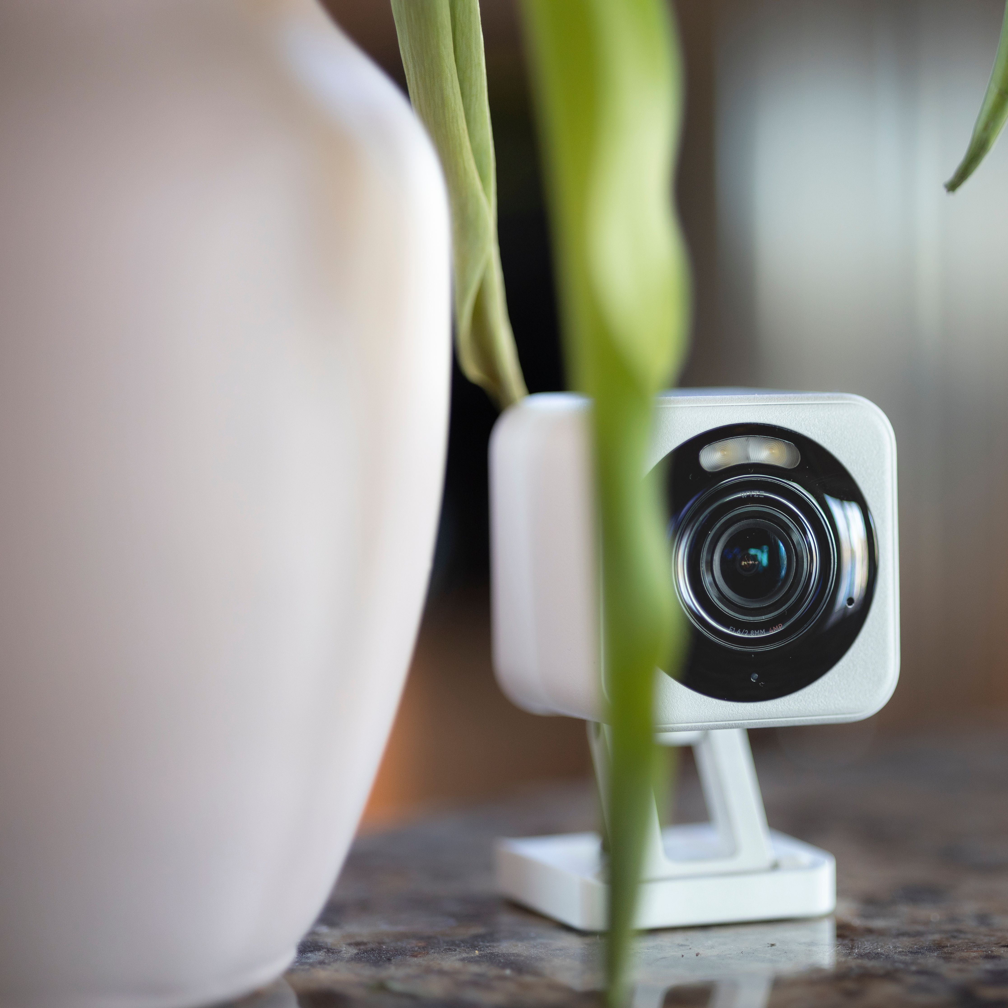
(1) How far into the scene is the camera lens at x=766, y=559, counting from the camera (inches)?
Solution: 14.3 inches.
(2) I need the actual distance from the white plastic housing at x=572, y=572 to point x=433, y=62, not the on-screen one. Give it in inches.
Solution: 3.2 inches.
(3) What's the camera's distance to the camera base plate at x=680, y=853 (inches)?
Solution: 15.8 inches.
